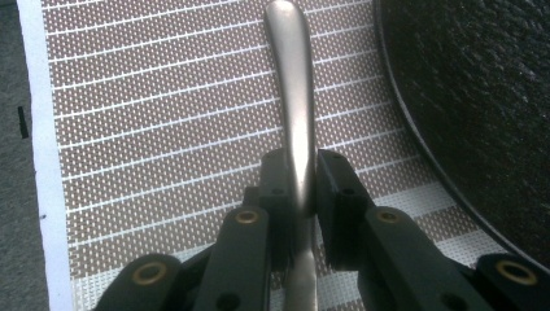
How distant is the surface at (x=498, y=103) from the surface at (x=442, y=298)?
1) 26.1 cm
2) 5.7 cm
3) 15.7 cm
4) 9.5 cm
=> 4
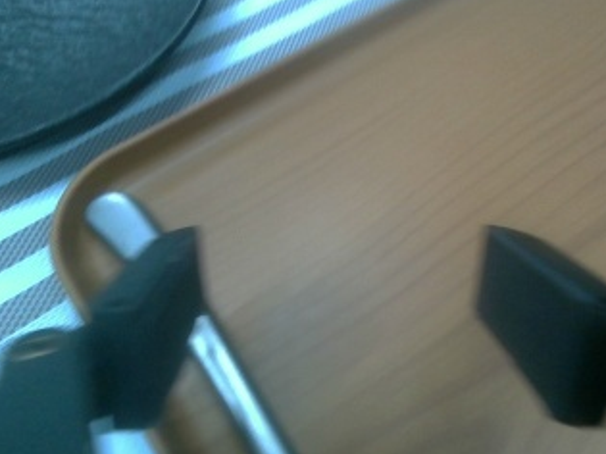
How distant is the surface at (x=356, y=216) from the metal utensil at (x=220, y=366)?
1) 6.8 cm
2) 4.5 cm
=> 1
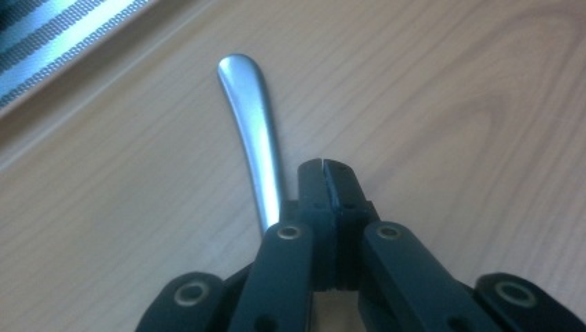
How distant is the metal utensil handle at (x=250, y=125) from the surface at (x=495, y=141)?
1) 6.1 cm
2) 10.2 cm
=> 2
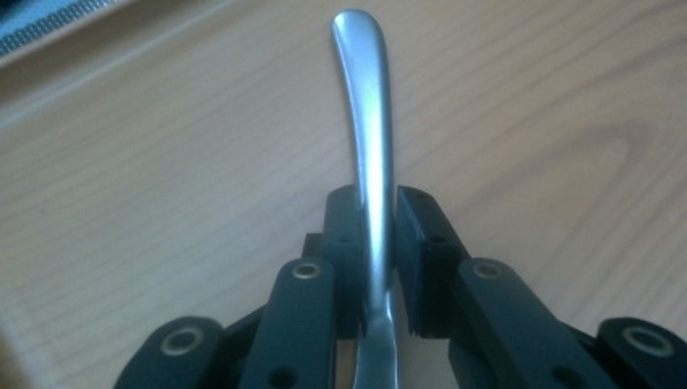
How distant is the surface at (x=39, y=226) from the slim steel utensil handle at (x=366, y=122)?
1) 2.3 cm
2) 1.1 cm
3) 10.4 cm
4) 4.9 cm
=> 3
